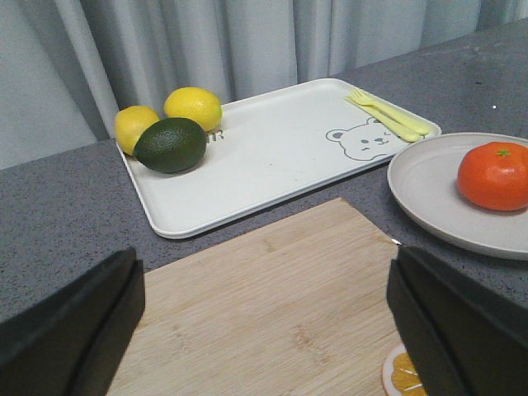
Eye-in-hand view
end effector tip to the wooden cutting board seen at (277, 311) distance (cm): 20.3
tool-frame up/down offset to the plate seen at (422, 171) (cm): 8.2 down
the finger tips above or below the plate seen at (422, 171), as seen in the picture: below
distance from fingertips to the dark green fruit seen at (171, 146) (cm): 38.0
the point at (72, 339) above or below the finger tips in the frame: below
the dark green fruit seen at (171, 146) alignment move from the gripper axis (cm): 10.3 to the left, 5.6 down
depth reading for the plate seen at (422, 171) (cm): 46.9
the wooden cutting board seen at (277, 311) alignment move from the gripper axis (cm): 1.3 to the right, 12.8 down
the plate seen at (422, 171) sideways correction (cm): 18.7 to the right
